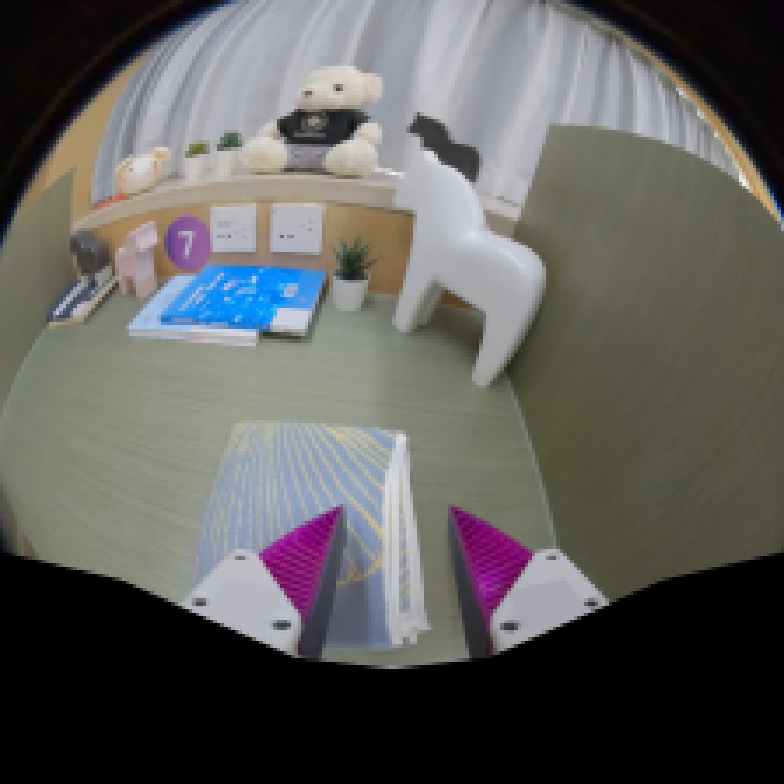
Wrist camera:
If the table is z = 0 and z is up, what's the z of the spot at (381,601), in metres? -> 0.016 m.
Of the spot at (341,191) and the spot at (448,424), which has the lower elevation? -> The spot at (448,424).
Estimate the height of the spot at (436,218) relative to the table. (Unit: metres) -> 0.182 m.
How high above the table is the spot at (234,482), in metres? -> 0.024 m.
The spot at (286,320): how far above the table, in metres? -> 0.029 m.
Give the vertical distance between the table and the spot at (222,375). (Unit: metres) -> 0.000 m.
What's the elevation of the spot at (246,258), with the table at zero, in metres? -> 0.048 m.
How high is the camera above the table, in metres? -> 0.265 m.
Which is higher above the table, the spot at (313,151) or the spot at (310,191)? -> The spot at (313,151).
